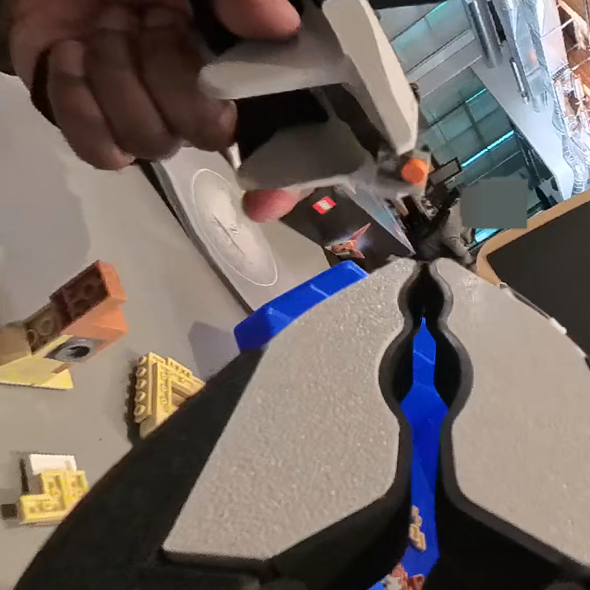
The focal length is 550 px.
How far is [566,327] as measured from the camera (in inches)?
23.65

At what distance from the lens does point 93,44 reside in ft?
0.72

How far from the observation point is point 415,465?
1.653 feet

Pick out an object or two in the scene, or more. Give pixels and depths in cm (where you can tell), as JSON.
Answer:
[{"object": "brown-and-tan brick assembly", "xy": [58, 326], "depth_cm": 21.7}, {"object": "blue bin", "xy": [312, 302]}, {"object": "orange stud", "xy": [412, 171], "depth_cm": 16.8}]

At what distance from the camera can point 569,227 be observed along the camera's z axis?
65.0 cm

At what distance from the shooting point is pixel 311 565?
0.219ft

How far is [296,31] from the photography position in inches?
7.18

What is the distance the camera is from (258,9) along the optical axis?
179mm

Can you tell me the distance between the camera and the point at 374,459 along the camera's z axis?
7.5cm
